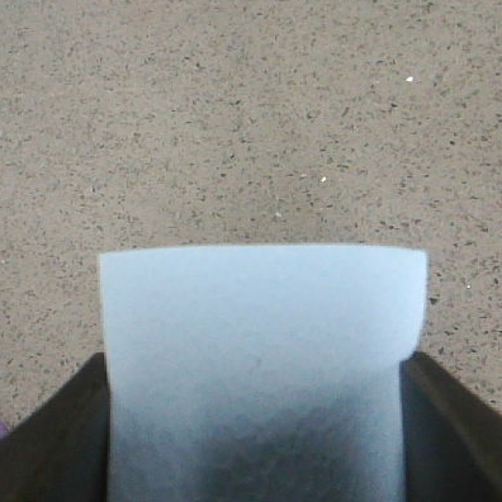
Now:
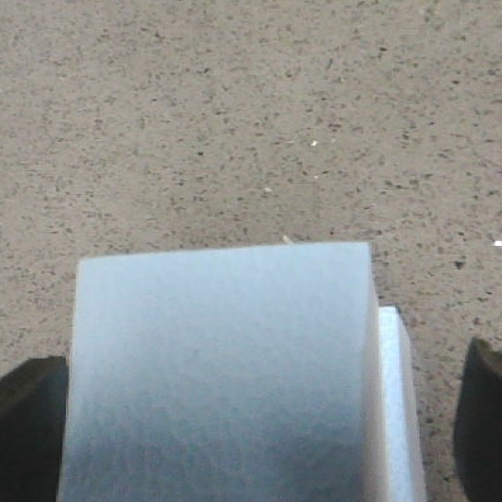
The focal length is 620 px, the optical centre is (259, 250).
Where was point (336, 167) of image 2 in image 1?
[340, 203]
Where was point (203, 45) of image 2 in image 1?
[237, 79]
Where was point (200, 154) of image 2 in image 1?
[223, 175]
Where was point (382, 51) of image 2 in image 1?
[392, 106]
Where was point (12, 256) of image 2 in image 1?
[46, 244]
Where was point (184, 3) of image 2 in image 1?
[225, 39]
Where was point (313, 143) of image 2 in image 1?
[323, 180]
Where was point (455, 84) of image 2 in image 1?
[451, 144]
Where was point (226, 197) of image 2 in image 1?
[241, 216]
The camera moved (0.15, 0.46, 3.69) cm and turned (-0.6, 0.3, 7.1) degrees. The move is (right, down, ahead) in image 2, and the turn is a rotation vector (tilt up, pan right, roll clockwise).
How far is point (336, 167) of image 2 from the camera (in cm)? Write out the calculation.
Match in image 1: (340, 203)
Lens distortion: small
Without the rotation = (340, 203) rotated by (0.6, -0.3, -7.1) degrees = (330, 187)
Disparity in y = 187 - 167 = 20 px
Pixels from centre = 187 - 250 = -63 px
Depth = (focal length * move down - pixels from centre * move ahead) / disparity = (620 * 0.46 - (-63) * 3.69) / 20 = (285.2 - (-232.47)) / 20 = 517.67 / 20 = 25.9 cm
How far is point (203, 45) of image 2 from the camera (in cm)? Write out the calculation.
Match in image 1: (237, 79)
Lens distortion: small
Without the rotation = (237, 79) rotated by (0.6, -0.3, -7.1) degrees = (212, 76)
Disparity in y = 76 - 45 = 31 px
Pixels from centre = 76 - 250 = -174 px
Depth = (focal length * move down - pixels from centre * move ahead) / disparity = (620 * 0.46 - (-174) * 3.69) / 31 = (285.2 - (-642.06)) / 31 = 927.26 / 31 = 29.9 cm
